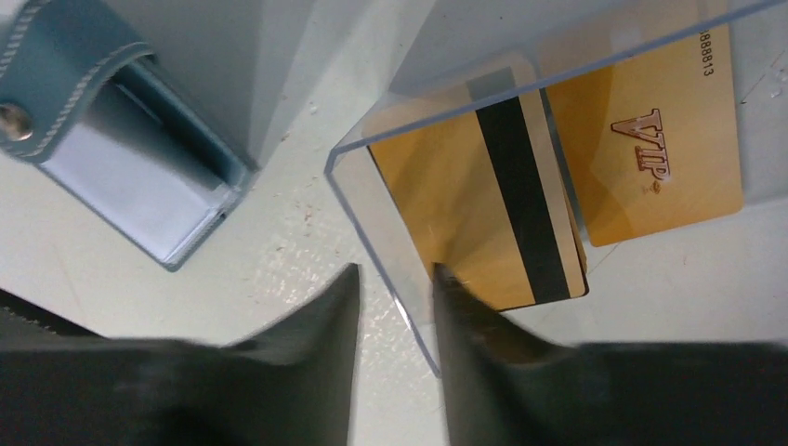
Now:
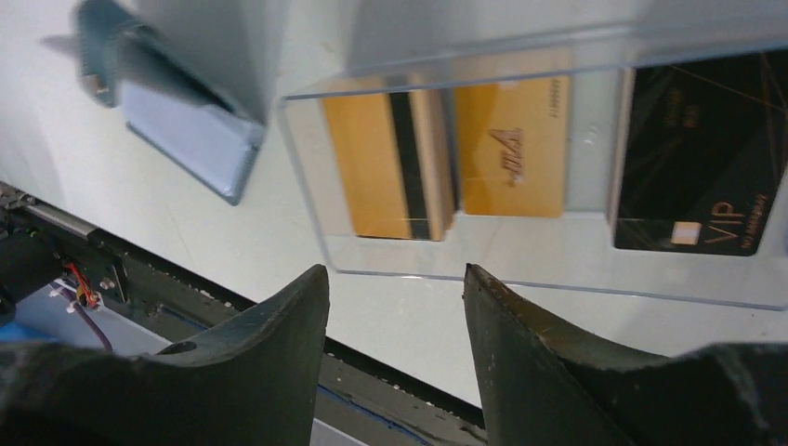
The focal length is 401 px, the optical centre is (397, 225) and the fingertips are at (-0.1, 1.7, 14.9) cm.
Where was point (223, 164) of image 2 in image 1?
[170, 228]
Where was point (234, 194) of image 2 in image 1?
[176, 261]
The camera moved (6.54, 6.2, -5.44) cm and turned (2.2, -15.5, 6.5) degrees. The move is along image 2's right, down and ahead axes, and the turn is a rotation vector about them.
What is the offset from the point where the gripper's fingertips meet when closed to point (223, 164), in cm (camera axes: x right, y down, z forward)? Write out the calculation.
Same point in image 1: (170, 228)
Lens distortion: small
Without the rotation = (170, 228) rotated by (-2.2, 15.5, -6.5) degrees = (299, 260)
Shift in y = 260 - 164 = 96 px
Pixels from centre = 260 - 225 = 35 px
Depth = (focal length × move down - pixels from centre × move ahead) / shift = (401 × 6.2 - 35 × (-5.44)) / 96 = (2486.2 - (-190.4)) / 96 = 2676.6 / 96 = 27.9 cm
Right of the camera = (x - centre x) × depth / focal length = (223 - 397) × 27.9 / 401 = -12.1 cm
Down from the camera = (y - centre y) × depth / focal length = (164 - 225) × 27.9 / 401 = -4.2 cm
Offset = (right, down, depth) - fingertips = (-12.1, -4.2, 27.9) - (-0.1, 1.7, 14.9) = (-12.0, -5.9, 13.0) cm
Between the fingers? no
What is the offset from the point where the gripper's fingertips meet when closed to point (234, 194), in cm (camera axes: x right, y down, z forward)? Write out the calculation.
Same point in image 1: (176, 261)
Lens distortion: small
Without the rotation = (176, 261) rotated by (-2.2, 15.5, -6.5) degrees = (306, 289)
Shift in y = 289 - 194 = 95 px
Pixels from centre = 289 - 225 = 64 px
Depth = (focal length × move down - pixels from centre × move ahead) / shift = (401 × 6.2 - 64 × (-5.44)) / 95 = (2486.2 - (-348.16)) / 95 = 2834.36 / 95 = 29.8 cm
Right of the camera = (x - centre x) × depth / focal length = (234 - 397) × 29.8 / 401 = -12.1 cm
Down from the camera = (y - centre y) × depth / focal length = (194 - 225) × 29.8 / 401 = -2.3 cm
Offset = (right, down, depth) - fingertips = (-12.1, -2.3, 29.8) - (-0.1, 1.7, 14.9) = (-12.0, -4.0, 14.9) cm
Between the fingers? no
